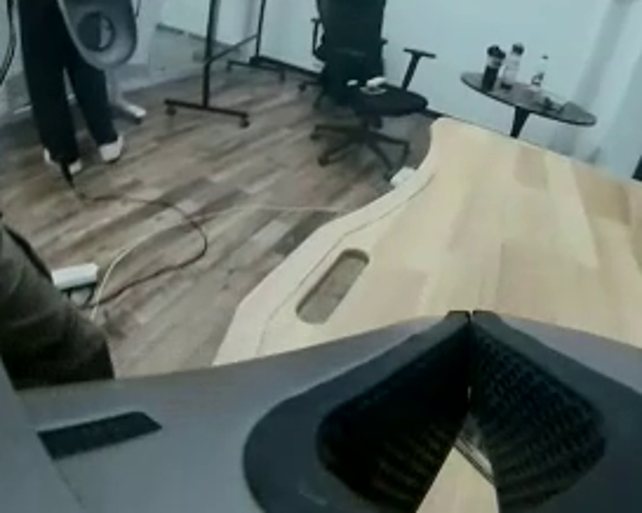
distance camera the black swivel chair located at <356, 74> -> I'd estimate 199.6 centimetres.
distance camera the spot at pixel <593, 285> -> I'd estimate 39.7 centimetres.
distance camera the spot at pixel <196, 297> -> I'd estimate 134.8 centimetres.
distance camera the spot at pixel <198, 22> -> I'd estimate 345.8 centimetres.
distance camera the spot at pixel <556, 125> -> I'd estimate 222.4 centimetres.
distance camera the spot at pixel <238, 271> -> I'd estimate 145.3 centimetres.
